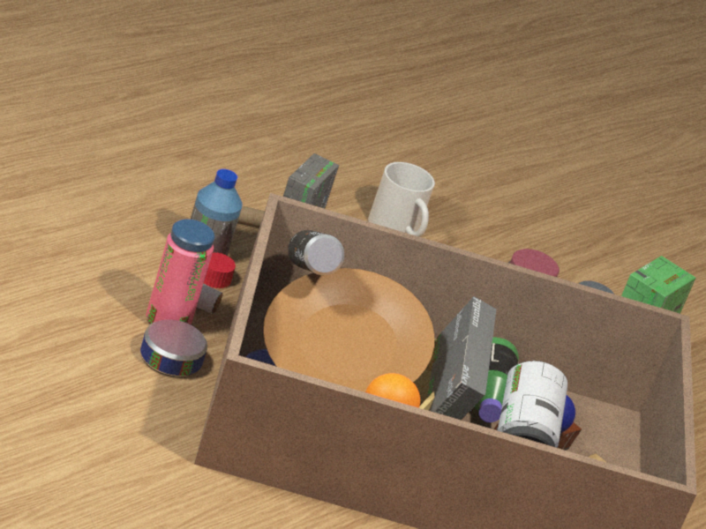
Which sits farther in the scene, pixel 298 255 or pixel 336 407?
pixel 298 255

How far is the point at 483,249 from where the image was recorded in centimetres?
349.0

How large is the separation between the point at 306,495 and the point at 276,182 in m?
0.726

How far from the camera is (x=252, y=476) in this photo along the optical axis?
2882mm

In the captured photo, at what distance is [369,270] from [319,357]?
22.3 cm

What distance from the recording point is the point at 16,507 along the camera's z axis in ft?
8.939

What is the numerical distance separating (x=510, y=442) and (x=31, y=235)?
30.89 inches

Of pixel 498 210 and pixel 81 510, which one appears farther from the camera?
pixel 498 210

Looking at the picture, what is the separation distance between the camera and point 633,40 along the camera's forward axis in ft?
13.881

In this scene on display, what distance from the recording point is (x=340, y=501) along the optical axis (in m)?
2.888

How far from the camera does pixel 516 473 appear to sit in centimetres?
283.8

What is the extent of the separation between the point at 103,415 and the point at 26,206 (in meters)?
0.456

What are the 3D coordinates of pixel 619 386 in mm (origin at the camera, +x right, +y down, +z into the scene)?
(372, 171, 3222)

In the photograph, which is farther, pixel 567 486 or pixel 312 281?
pixel 312 281

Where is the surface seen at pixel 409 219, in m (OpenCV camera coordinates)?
(0.083, -0.068, 3.425)

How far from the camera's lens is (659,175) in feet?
12.588

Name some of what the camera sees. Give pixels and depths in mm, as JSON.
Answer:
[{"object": "bottle", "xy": [220, 209], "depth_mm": 3192}, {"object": "cap", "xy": [220, 271], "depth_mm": 3196}]

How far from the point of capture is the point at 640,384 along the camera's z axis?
10.554ft
